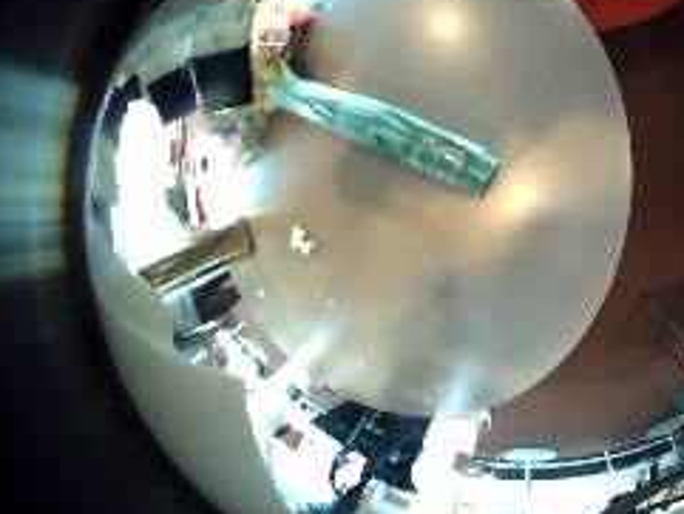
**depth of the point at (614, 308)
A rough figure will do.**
I'd estimate 45 cm.

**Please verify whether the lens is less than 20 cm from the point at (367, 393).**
no

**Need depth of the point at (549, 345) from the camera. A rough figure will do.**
15 cm or so.

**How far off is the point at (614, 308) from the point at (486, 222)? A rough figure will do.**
Somewhere around 119 cm.

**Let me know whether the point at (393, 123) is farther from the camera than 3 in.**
yes

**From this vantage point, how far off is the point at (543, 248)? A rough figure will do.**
12 cm, roughly.

